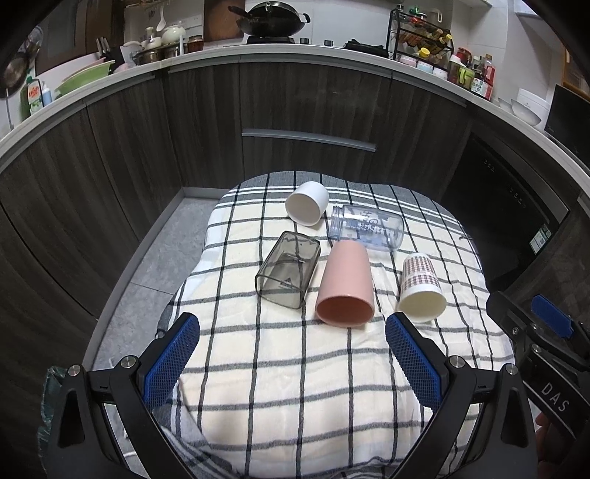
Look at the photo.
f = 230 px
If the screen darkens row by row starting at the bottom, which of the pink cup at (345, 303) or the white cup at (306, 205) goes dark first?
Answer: the pink cup
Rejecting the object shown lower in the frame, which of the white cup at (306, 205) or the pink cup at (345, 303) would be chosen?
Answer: the white cup
